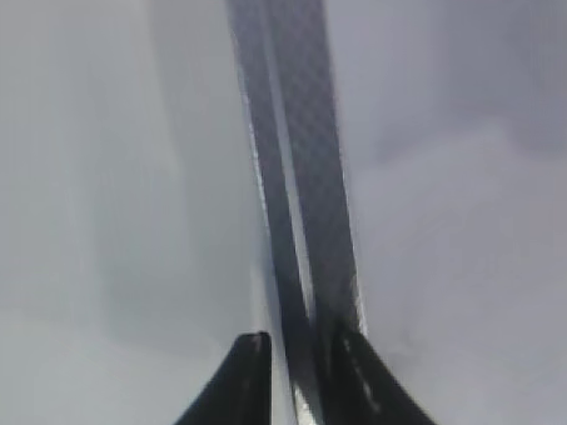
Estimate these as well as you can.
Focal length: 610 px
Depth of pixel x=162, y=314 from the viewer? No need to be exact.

134 millimetres

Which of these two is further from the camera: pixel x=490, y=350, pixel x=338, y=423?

Pixel x=490, y=350

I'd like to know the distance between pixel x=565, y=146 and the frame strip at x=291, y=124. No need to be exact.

54 millimetres

